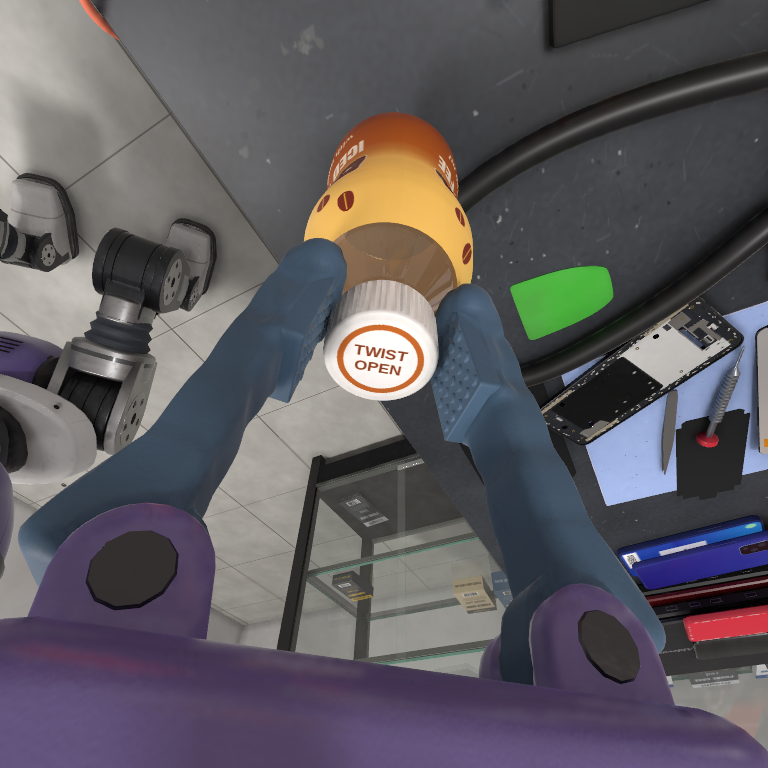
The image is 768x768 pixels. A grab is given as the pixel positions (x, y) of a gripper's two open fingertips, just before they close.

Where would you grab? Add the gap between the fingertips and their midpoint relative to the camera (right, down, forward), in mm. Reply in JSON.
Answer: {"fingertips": [[700, 396], [739, 393]], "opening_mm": 32, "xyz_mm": [296, 10, 396]}

